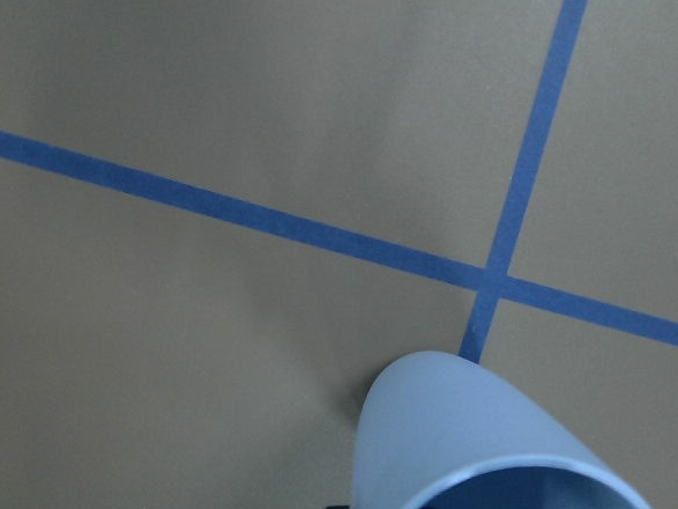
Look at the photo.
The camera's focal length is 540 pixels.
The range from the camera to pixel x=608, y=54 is 22 cm.
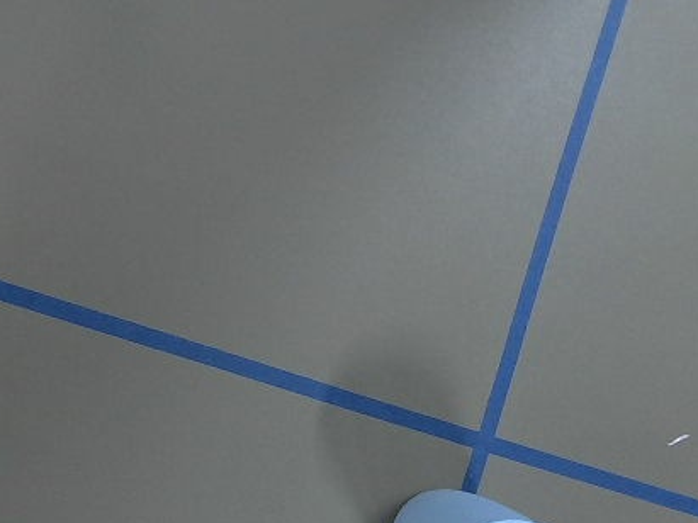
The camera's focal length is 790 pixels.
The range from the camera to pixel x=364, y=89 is 45 cm.
